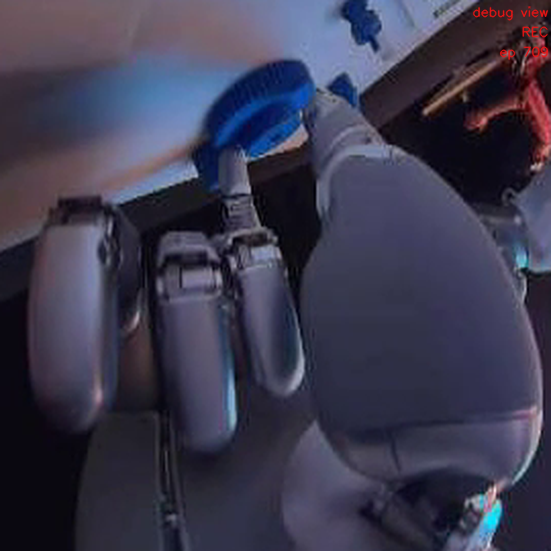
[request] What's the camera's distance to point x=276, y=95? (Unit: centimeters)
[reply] ~11.9 centimetres.
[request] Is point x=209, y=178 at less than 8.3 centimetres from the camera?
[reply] No.
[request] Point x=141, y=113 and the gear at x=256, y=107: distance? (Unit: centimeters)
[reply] ~5.4 centimetres.
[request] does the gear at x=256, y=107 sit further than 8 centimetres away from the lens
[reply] Yes.
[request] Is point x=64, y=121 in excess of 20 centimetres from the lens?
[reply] No.
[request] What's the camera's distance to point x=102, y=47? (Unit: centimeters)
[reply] ~6.0 centimetres.
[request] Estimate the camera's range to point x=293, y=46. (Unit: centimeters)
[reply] ~11.1 centimetres.
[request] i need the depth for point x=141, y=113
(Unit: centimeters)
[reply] ~10.1 centimetres.
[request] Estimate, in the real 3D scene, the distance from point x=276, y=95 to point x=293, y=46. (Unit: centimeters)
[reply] ~2.1 centimetres.
